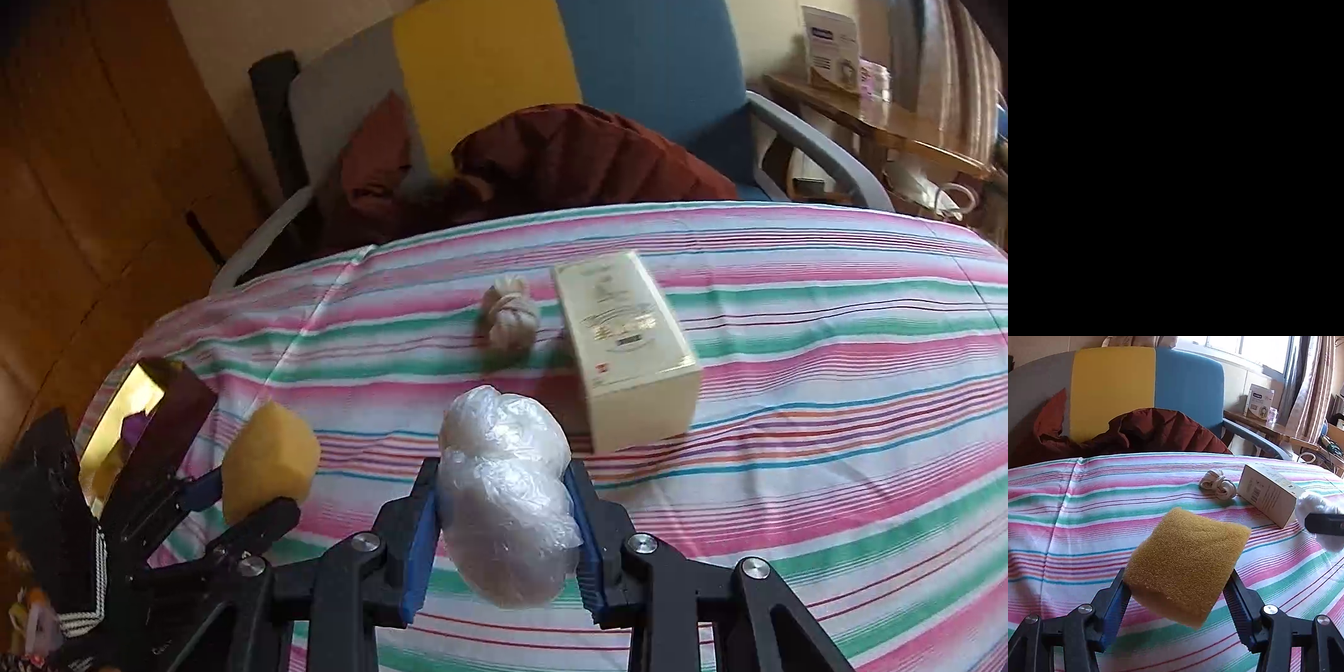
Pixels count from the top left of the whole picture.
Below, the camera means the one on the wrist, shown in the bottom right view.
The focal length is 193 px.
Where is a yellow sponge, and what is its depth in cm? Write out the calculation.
Pixel: (1184, 568)
Endpoints: (1144, 540), (1226, 583)
Size in the image = sqrt((1226 - 1144)**2 + (583 - 540)**2) = 93 px
Actual size ~ 5.1 cm
Depth = focal length * actual size / size in the image = 193 * 5.1 / 93 = 10.6 cm
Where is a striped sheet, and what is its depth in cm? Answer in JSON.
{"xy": [1081, 527], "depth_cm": 18.7}
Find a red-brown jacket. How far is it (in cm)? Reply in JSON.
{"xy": [1144, 433], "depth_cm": 48.9}
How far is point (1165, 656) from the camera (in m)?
0.102
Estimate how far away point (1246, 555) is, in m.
0.188
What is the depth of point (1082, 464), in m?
0.304
